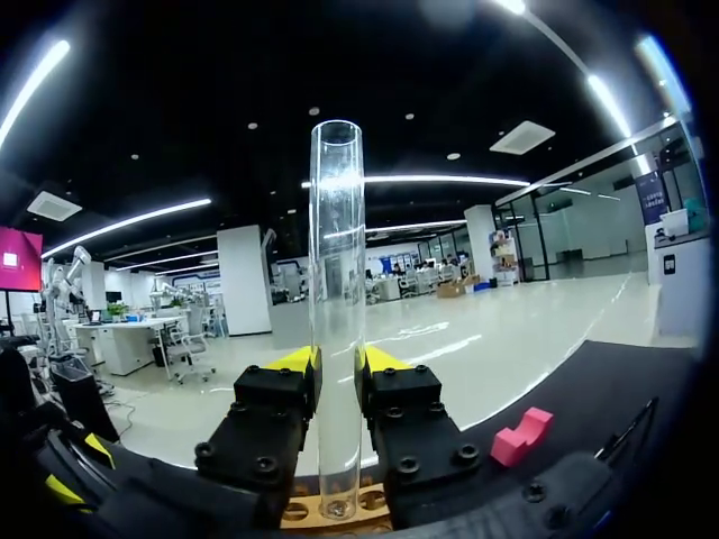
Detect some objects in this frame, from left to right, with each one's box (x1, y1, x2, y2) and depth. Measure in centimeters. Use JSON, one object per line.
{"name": "white office chair", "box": [166, 330, 216, 385], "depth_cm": 229.0}
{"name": "white desk", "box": [375, 277, 400, 301], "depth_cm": 598.0}
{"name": "white office chair", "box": [398, 272, 419, 298], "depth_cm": 599.8}
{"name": "white office chair", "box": [416, 271, 431, 294], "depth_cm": 595.2}
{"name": "cardboard box", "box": [437, 282, 465, 299], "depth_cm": 570.9}
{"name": "white office chair", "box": [439, 265, 454, 282], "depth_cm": 591.4}

